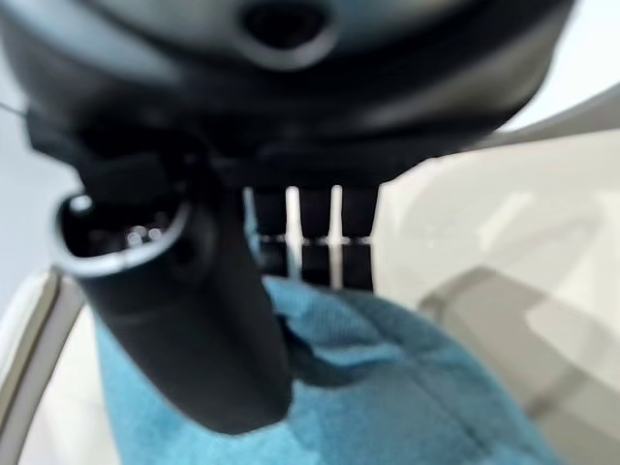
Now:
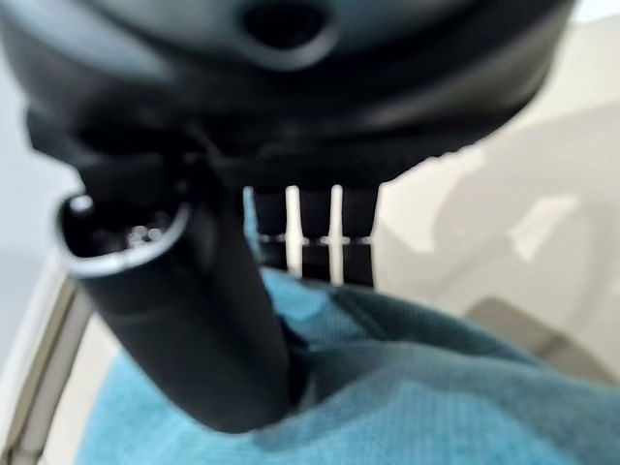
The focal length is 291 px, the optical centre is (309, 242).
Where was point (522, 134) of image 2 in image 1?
[429, 275]
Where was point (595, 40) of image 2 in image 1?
[476, 199]
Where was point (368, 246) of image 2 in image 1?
on the gripper
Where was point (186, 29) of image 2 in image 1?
on the gripper
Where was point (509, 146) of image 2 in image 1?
[420, 284]
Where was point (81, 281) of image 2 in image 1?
on the gripper
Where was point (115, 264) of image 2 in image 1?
on the gripper
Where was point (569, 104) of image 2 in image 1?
[460, 254]
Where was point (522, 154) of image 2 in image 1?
[431, 294]
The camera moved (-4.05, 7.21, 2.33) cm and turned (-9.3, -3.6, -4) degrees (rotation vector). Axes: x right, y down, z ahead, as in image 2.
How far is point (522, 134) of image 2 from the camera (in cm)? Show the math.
In image 1: (429, 275)
Lens distortion: small
Without the rotation = (429, 275) rotated by (9.3, 3.6, 4) degrees = (449, 237)
Disparity in y = 237 - 134 = 103 px
Pixels from centre = 237 - 242 = -5 px
Depth = (focal length · move down - pixels from centre · move ahead) / disparity = (291 · 7.21 - (-5) · 2.33) / 103 = (2098.11 - (-11.65)) / 103 = 2109.76 / 103 = 20.5 cm
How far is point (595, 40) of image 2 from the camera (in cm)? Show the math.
In image 1: (476, 199)
Lens distortion: too large to triangulate
Estimated depth ≈ 18.2 cm
